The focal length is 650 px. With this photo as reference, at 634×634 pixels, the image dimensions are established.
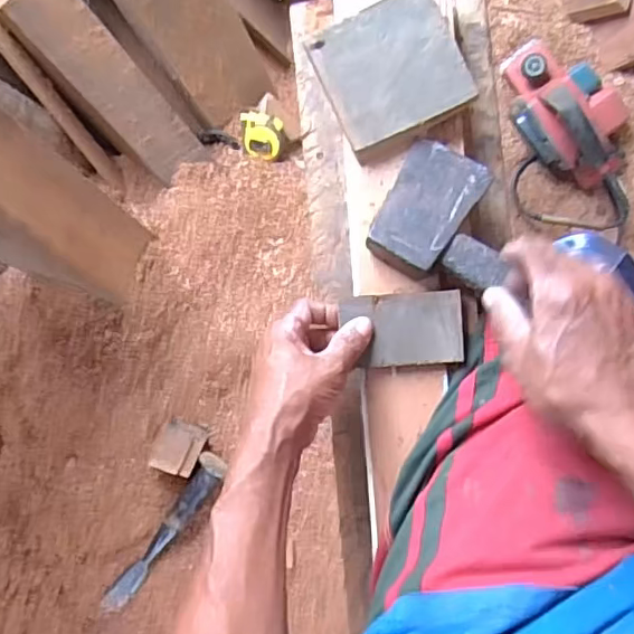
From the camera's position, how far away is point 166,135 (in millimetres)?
879

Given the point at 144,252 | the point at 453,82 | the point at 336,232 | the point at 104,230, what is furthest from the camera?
the point at 144,252

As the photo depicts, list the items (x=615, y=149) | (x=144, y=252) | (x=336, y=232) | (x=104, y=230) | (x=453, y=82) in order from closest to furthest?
(x=453, y=82), (x=336, y=232), (x=104, y=230), (x=144, y=252), (x=615, y=149)

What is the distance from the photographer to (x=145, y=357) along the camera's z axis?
0.839 m

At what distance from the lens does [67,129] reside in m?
0.855

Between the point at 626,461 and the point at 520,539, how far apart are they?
0.101m

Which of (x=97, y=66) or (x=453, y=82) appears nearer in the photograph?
(x=453, y=82)

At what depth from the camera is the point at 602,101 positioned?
1022mm

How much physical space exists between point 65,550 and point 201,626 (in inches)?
18.33

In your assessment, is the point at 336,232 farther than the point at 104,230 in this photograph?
No

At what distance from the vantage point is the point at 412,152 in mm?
541

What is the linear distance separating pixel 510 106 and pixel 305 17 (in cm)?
60.6

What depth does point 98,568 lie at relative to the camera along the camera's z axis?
2.644ft

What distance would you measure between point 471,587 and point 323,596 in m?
0.416

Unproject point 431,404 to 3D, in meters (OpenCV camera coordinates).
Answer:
(0.095, 0.072, 0.533)

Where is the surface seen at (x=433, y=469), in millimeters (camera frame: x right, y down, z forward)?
(92, 120, 510)

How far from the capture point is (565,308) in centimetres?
39.4

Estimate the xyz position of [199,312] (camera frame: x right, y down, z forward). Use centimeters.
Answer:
(-15.3, -0.6, 84.5)

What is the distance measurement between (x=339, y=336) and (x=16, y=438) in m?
0.484

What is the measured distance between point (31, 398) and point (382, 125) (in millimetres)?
544

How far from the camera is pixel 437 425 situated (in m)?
0.521

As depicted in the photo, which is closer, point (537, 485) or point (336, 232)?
point (537, 485)

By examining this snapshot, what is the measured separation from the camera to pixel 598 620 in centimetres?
38.8
